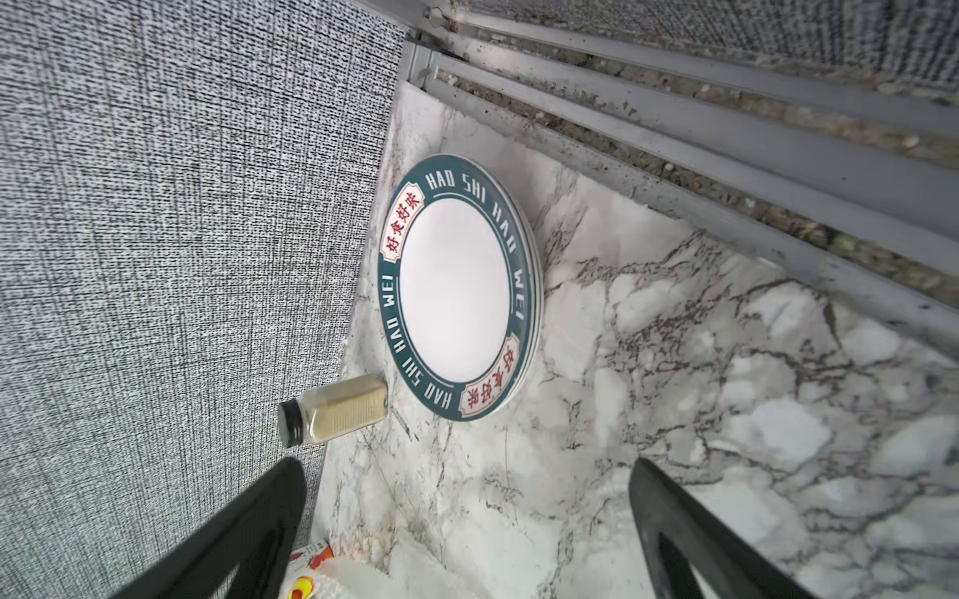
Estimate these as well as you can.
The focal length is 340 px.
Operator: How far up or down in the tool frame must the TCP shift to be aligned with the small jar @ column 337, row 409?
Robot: The gripper should go 16.8 centimetres down.
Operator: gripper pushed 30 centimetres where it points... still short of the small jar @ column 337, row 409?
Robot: No.
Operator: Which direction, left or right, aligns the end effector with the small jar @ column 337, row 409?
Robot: Looks like left.
